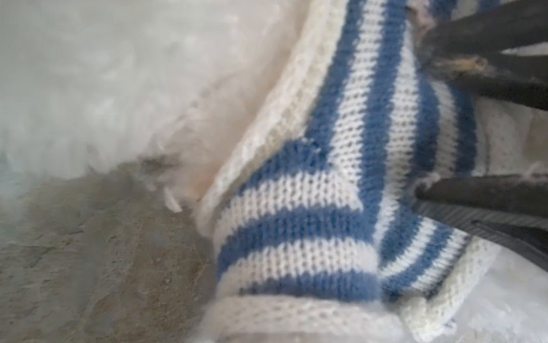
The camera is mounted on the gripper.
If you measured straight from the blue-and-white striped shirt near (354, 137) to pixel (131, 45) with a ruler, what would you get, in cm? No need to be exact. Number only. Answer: 5
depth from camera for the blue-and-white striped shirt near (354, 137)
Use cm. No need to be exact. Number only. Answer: 9
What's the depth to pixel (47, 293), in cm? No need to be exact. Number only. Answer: 13
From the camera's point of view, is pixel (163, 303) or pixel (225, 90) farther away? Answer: pixel (163, 303)
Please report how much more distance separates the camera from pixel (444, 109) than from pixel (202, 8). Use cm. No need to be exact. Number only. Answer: 2
